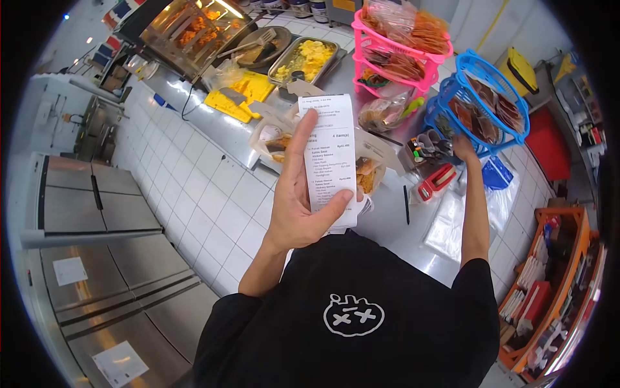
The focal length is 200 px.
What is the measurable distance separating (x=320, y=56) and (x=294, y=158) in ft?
2.39

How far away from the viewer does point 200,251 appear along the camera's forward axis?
176.5 centimetres

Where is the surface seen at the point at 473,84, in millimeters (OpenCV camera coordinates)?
(443, -309, 324)

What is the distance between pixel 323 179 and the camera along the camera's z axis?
224 millimetres

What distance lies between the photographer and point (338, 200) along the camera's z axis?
8.53 inches

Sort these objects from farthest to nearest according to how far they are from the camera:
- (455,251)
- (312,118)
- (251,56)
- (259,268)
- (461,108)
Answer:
(251,56) → (455,251) → (461,108) → (259,268) → (312,118)

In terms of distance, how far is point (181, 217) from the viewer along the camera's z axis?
184.5 centimetres

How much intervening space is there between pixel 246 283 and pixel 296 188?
255 millimetres

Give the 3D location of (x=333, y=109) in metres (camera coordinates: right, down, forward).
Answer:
(0.025, -0.093, 0.191)

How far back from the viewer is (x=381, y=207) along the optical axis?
651mm

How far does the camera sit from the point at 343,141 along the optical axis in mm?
204

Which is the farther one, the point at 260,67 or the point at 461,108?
the point at 260,67

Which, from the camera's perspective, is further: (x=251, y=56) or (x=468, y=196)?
(x=251, y=56)

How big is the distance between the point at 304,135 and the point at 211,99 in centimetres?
91.9

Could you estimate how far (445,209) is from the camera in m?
0.60

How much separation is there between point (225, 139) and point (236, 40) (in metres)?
0.55

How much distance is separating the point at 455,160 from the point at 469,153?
0.25 m

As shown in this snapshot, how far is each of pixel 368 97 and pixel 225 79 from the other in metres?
0.68

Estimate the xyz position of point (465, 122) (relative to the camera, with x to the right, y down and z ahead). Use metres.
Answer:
(0.481, -0.235, 0.432)

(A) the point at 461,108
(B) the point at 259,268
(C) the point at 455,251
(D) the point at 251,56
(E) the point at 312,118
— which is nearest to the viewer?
(E) the point at 312,118

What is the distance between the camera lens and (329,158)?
0.696 ft

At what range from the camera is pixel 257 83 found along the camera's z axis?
78.0 centimetres
